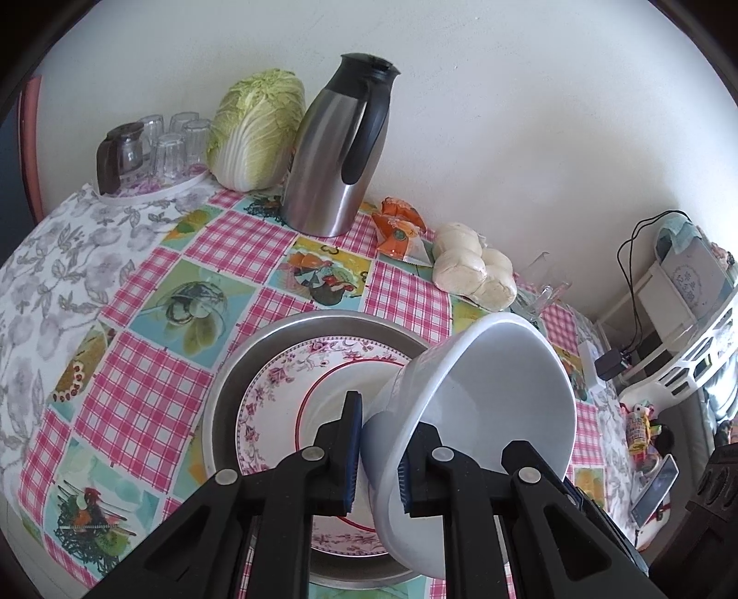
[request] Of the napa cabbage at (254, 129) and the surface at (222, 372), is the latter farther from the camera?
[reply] No.
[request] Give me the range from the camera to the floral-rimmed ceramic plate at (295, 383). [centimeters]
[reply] Around 22.8 centimeters.
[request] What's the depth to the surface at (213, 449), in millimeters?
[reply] Roughly 151 millimeters from the viewpoint.
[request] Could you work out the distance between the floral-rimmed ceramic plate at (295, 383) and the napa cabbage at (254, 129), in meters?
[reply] Straight line: 0.346 meters.
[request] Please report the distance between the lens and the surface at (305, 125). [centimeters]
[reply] The surface at (305, 125) sits about 30.0 centimeters away.
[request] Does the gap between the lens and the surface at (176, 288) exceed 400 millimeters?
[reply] No.
